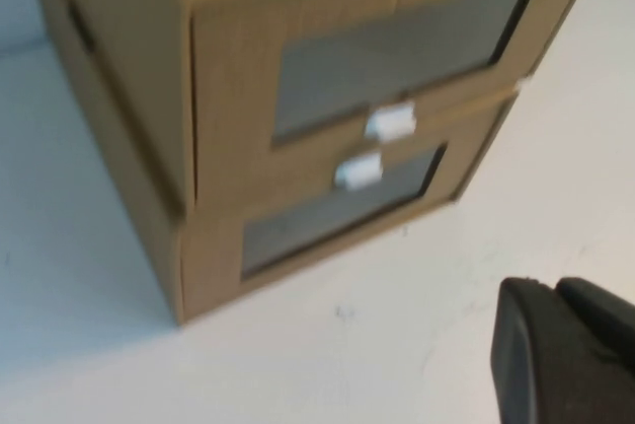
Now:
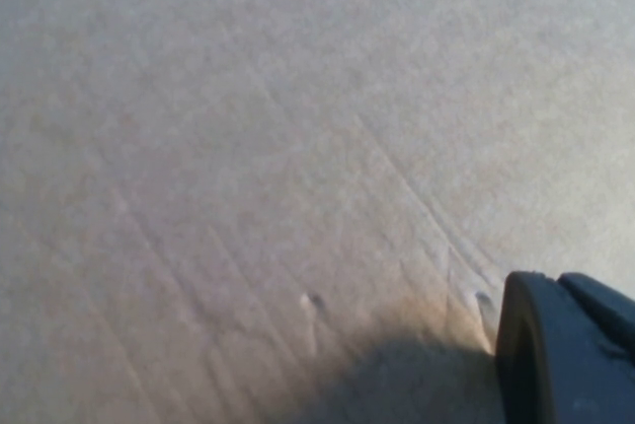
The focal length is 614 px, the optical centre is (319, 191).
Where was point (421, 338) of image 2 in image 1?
out of view
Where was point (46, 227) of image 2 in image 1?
out of view
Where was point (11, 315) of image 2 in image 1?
out of view
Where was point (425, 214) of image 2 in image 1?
out of view
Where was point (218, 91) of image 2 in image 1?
out of view
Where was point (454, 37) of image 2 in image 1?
out of view
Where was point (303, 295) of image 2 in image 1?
out of view
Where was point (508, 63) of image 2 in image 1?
out of view
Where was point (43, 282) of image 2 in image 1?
out of view
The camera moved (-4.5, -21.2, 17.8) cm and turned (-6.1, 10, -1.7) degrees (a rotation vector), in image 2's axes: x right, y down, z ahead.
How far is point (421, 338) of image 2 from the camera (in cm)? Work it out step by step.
Same point in image 1: out of view, so can't triangulate
Depth ≈ 8.8 cm
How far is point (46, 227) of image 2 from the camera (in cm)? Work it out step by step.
Same point in image 1: out of view, so can't triangulate
Depth ≈ 7.9 cm
